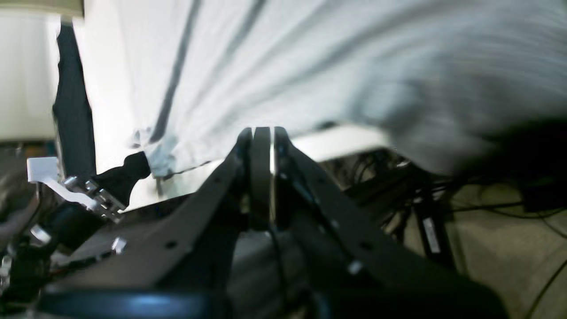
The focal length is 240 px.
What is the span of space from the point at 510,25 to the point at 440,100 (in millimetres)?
39

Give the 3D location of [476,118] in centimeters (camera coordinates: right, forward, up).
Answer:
(9.6, 12.0, 2.1)

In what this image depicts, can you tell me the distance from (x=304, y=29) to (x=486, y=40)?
116 millimetres

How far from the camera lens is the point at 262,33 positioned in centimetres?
21.7

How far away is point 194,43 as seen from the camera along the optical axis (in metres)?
0.29

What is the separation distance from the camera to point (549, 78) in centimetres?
10.0

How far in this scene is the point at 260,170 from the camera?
9.4cm

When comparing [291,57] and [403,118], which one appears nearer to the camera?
[403,118]

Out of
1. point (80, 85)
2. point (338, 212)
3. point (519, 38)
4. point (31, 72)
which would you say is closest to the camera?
point (338, 212)

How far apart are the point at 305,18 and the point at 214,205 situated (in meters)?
0.17

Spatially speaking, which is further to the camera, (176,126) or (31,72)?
(31,72)

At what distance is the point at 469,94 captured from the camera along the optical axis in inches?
4.66

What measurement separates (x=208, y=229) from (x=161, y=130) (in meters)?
0.36

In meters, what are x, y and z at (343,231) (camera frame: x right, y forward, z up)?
(0.015, 0.062, -0.018)

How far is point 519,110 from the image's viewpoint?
0.359ft

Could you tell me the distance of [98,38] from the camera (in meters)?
0.53

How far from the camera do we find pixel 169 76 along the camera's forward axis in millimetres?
339

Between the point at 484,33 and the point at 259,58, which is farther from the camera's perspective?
the point at 259,58

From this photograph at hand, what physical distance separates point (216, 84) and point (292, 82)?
11.3cm

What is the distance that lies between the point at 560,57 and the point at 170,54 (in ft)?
1.21

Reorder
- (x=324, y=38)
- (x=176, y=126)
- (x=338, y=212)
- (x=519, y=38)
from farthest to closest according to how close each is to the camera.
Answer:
(x=176, y=126), (x=324, y=38), (x=519, y=38), (x=338, y=212)

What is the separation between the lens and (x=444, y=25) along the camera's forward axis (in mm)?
123

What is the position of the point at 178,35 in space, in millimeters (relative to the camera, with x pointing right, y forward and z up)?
(-136, 313, 161)
